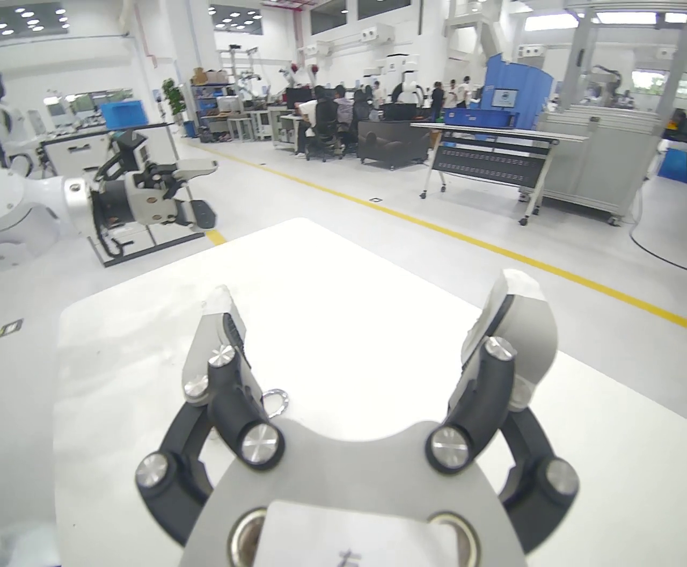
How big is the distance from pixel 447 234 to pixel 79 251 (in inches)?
144.40

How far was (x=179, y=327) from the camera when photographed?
43.2 centimetres

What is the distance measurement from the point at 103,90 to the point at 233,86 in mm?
2832

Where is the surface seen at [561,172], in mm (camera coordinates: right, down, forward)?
(2129, -990, 2472)

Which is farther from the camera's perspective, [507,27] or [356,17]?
[356,17]

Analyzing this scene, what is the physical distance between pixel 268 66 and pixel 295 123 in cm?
269.9

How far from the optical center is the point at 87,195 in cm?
28.1

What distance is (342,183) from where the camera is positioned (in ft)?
12.409

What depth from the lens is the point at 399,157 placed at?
4470 millimetres

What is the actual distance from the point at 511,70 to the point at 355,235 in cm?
477.6

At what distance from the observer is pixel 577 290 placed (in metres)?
1.565

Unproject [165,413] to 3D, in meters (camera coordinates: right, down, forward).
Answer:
(-0.239, 0.185, 0.309)

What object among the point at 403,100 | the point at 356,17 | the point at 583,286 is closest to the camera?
the point at 583,286

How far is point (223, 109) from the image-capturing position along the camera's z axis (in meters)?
5.734

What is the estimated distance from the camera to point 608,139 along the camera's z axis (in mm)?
2104

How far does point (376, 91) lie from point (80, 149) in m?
4.830

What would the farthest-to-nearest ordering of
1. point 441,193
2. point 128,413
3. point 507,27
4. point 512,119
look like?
1. point 507,27
2. point 441,193
3. point 512,119
4. point 128,413

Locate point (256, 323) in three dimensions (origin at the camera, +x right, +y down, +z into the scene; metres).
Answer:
(-0.157, 0.090, 0.433)

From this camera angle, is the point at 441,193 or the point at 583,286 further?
the point at 441,193

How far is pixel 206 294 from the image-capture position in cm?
50.2

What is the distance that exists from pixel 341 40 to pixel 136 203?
804.4 cm

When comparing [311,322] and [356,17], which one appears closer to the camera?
[311,322]

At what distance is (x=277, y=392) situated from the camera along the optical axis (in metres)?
0.328
